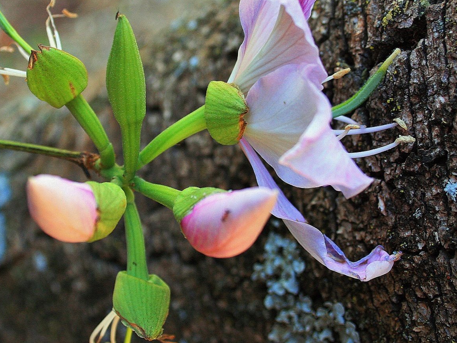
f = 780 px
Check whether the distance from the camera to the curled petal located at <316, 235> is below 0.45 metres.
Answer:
yes
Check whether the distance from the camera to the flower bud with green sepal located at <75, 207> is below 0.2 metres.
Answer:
yes
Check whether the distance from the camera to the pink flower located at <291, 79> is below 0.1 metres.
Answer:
no
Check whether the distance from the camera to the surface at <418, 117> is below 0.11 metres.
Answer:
no
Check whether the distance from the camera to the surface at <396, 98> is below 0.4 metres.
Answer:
yes
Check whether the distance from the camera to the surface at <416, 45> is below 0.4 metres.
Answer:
yes
